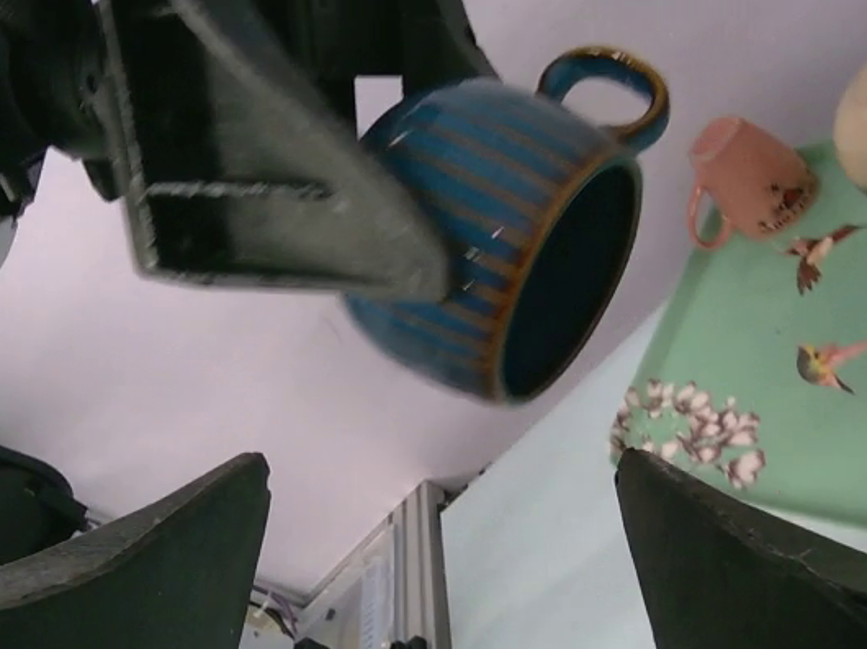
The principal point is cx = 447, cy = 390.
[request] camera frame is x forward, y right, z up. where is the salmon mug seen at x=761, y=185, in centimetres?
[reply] (48.2, 23.8, 15.5)
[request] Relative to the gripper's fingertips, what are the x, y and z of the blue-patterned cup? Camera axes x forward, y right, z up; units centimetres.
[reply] (-0.6, 2.0, 6.2)
